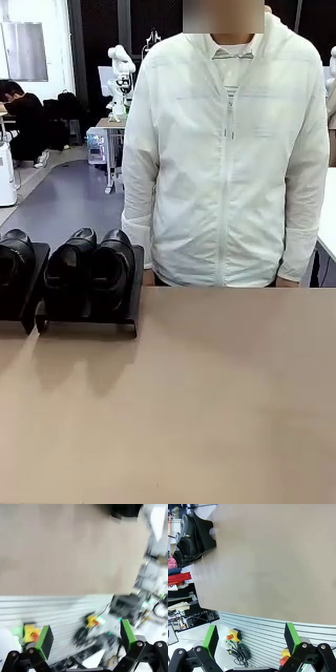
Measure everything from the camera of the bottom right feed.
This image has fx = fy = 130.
Question: What depth does the camera see the ribbed grey panel at pixel [269, 638] at? Round it.
Answer: 69 centimeters

Question: distance camera pixel [276, 511]
Round it.
Answer: 35 centimeters

Question: Let me know the depth of pixel [181, 636]. Round it.
Answer: 107 centimeters

Question: Pixel [266, 641] and pixel [287, 540]: which is further from the camera?
Answer: Pixel [266, 641]

Question: Depth difference? pixel [255, 660] vs. pixel [293, 594]. Round it.
Answer: 48 centimeters

Question: In this picture, how far from the camera is pixel [226, 570]? Round it.
Answer: 62 centimeters

